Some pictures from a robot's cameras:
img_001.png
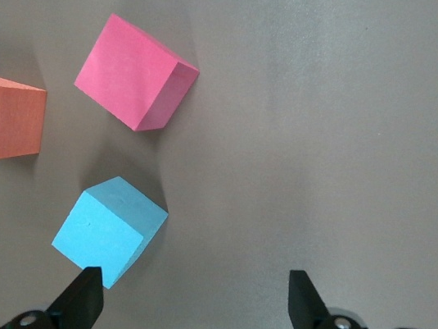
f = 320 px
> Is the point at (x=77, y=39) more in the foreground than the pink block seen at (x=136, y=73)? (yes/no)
no
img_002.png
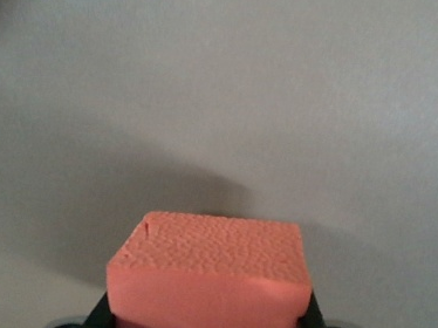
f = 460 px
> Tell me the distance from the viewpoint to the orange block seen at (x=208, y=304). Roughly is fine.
13 centimeters
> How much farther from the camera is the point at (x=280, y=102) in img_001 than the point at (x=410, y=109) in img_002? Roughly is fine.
7 centimeters
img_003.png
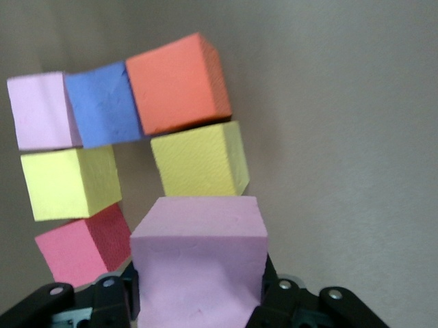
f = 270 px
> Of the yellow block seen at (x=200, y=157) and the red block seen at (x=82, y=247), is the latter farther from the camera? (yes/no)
yes
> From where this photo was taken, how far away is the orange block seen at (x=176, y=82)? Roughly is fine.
20 centimeters
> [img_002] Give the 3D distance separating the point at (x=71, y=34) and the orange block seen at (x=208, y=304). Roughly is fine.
14 centimeters
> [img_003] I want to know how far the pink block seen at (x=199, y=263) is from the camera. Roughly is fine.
12 centimeters
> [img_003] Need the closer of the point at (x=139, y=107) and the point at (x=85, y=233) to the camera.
the point at (x=139, y=107)
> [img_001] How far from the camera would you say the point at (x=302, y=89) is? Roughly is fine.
26 centimeters
